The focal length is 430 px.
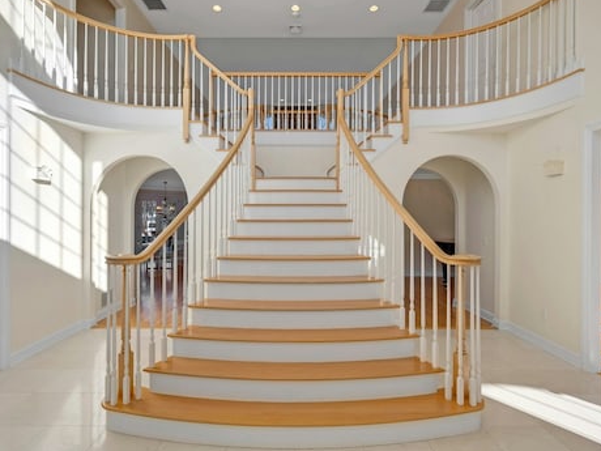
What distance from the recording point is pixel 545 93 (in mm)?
4665

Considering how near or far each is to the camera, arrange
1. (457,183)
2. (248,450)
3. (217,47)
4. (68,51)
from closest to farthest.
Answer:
(248,450) → (68,51) → (457,183) → (217,47)

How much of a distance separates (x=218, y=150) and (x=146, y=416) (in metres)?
3.60

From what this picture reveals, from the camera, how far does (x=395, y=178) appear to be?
5706mm

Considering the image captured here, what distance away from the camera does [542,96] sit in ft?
15.4

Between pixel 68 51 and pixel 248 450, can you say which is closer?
pixel 248 450

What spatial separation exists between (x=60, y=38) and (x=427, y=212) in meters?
9.72

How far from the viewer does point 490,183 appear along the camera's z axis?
600 centimetres

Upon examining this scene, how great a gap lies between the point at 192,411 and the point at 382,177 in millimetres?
3871

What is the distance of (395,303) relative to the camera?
3.68m

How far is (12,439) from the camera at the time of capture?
2.83 m

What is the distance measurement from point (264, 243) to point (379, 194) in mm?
1319

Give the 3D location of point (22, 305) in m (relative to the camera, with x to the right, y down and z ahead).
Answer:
(-2.86, 0.82, 4.40)

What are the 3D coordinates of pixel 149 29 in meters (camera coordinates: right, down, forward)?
(-3.04, -3.94, 8.59)

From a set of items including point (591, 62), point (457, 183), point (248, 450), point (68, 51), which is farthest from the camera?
point (457, 183)

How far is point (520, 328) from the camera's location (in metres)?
5.47

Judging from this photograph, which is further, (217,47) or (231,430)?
(217,47)

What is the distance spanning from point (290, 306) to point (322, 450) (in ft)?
3.84

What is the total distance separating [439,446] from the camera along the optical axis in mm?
2768

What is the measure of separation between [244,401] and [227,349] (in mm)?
436

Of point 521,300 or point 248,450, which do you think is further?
point 521,300

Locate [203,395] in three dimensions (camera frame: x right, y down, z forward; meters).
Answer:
(-0.68, 1.18, 3.00)

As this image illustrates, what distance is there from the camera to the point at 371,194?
13.8 feet
